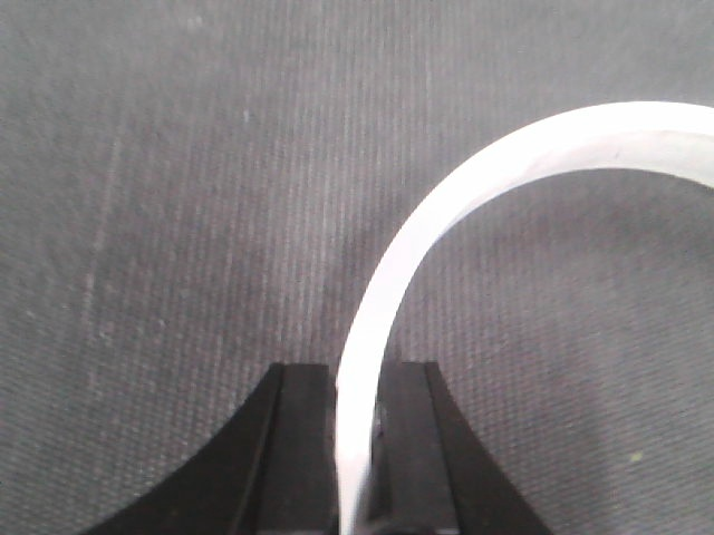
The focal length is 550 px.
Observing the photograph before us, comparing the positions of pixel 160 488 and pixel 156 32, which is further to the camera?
pixel 156 32

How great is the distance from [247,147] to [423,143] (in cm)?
4.9

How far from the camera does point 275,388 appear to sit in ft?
0.332

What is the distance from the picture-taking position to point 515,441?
133 millimetres

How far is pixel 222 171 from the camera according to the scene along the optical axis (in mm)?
148

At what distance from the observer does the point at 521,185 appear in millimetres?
153

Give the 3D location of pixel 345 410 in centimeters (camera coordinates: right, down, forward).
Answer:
(0.0, 3.0, 10.1)

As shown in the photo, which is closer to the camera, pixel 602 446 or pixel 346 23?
pixel 602 446

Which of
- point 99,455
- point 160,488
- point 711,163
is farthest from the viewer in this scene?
point 711,163

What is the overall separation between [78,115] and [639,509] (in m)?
0.172

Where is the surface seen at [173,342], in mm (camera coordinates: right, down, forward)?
(-41, 23, 133)

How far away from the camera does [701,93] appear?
0.552ft

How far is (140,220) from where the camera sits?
0.463 feet

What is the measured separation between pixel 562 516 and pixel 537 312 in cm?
4.8

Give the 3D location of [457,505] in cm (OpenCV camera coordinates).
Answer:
(1.6, 3.7, 7.8)

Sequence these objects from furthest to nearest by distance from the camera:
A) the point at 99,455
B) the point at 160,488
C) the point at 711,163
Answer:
the point at 711,163
the point at 99,455
the point at 160,488

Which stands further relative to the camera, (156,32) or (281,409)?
(156,32)

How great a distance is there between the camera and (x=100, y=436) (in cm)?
12.6

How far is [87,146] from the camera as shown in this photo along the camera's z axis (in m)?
0.146

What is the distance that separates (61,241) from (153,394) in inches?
1.78

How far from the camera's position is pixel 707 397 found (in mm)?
140

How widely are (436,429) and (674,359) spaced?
8.7cm

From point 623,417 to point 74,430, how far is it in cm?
13.0
